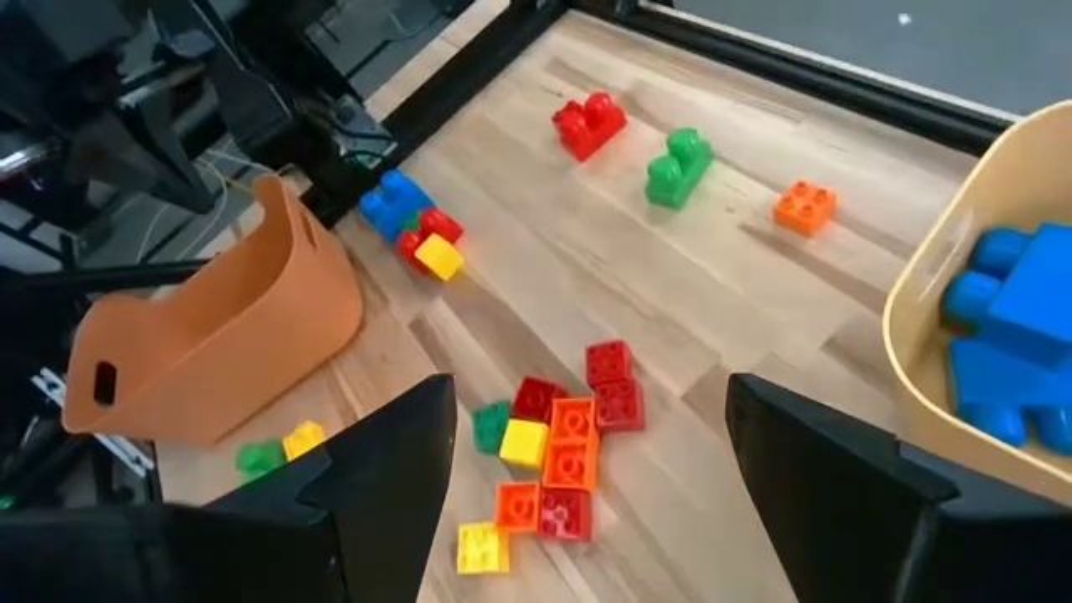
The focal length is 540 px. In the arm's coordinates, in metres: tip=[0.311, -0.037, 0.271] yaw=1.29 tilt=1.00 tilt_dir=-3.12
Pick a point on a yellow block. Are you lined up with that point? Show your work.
Yellow block: at (481, 538)
Spot straight below the gripper: (764, 565)
Gap right in the image ≈ -0.183 m
Gap up in the image ≈ 0.024 m
Image right, in the arm's axes = (cos(yaw), sin(yaw)) = (cos(1.29), sin(1.29)) = (0.277, 0.961)
Image up, in the arm's axes = (-sin(yaw), cos(yaw)) = (-0.961, 0.277)
Move = gap right * image right + gap up * image up = -0.183 * (0.277, 0.961) + 0.024 * (-0.961, 0.277) = (-0.074, -0.169) m
Goal = tip + move = (0.311, -0.037) + (-0.074, -0.169) = (0.237, -0.206) m
Length of the move = sqrt((-0.074)^2 + (-0.169)^2) = 0.184 m
Lined up (within 0.02 m)? 0.184 >= 0.02, so no
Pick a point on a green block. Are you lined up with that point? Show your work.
Green block: at (675, 170)
Spot straight below the gripper: (764, 565)
Gap right in the image ≈ -0.006 m
Gap up in the image ≈ 0.297 m
Image right, in the arm's axes = (cos(yaw), sin(yaw)) = (cos(1.29), sin(1.29)) = (0.277, 0.961)
Image up, in the arm's axes = (-sin(yaw), cos(yaw)) = (-0.961, 0.277)
Move = gap right * image right + gap up * image up = -0.006 * (0.277, 0.961) + 0.297 * (-0.961, 0.277) = (-0.287, 0.077) m
Goal = tip + move = (0.311, -0.037) + (-0.287, 0.077) = (0.024, 0.040) m
Length of the move = sqrt((-0.287)^2 + 0.077^2) = 0.297 m
Lined up (within 0.02 m)? 0.297 >= 0.02, so no
